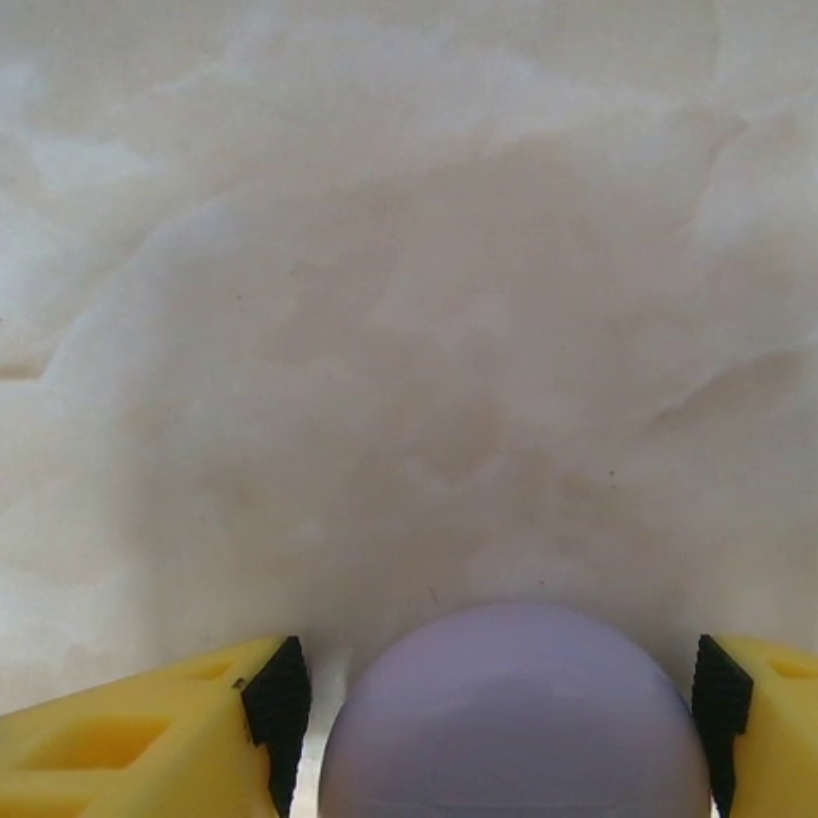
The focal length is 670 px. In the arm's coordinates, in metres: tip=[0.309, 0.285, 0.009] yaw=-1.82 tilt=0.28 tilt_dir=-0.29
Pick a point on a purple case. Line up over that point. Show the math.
Purple case: at (515, 742)
Spot straight below the gripper: (502, 669)
Error right in the picture ≈ 0.001 m
Error up in the picture ≈ 0.001 m
Picture right, in the arm's axes = (cos(yaw), sin(yaw)) = (cos(-1.82), sin(-1.82)) = (-0.247, -0.969)
Picture up, in the arm's axes = (-sin(yaw), cos(yaw)) = (0.969, -0.247)
Move = error right × picture right + error up × picture up = 0.001 × (-0.247, -0.969) + 0.001 × (0.969, -0.247) = (0.001, -0.001) m
New position = tip + move = (0.309, 0.285) + (0.001, -0.001) = (0.310, 0.284) m
Length of the move = √(0.001² + (-0.001)²) = 0.001 m
Lined up already (within 0.02 m)? 0.001 < 0.02, so yes
